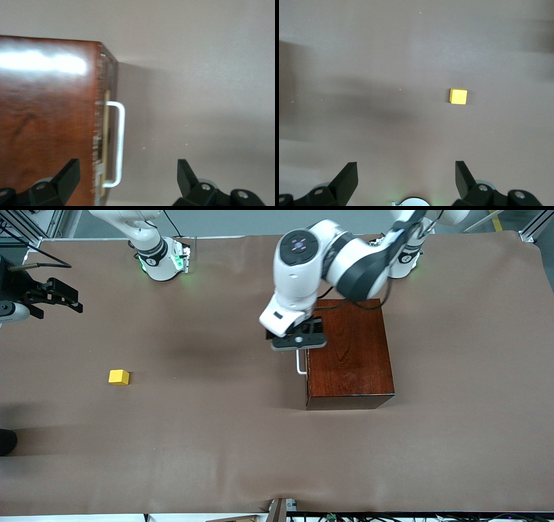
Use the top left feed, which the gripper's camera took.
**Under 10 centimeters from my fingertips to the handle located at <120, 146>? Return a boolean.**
False

